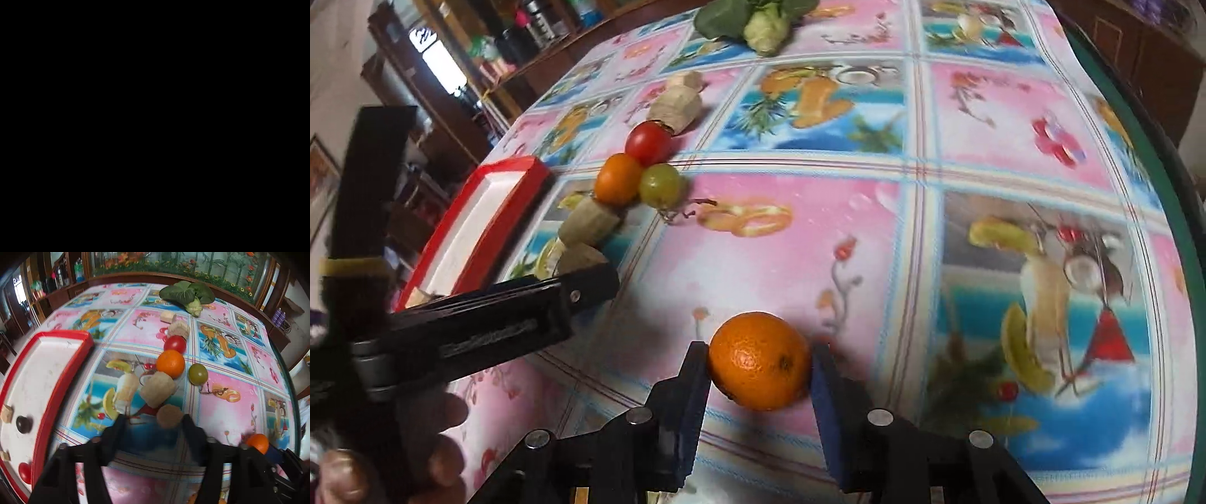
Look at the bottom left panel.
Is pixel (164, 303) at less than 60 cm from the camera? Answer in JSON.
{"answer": true}
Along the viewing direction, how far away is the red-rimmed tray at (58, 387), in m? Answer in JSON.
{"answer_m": 0.101}
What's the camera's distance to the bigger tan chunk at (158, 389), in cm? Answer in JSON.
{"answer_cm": 11.5}
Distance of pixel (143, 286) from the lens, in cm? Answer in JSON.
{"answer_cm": 30.3}
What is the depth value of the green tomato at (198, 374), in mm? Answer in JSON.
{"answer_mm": 130}
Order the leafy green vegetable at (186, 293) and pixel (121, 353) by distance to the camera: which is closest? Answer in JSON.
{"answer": "pixel (121, 353)"}
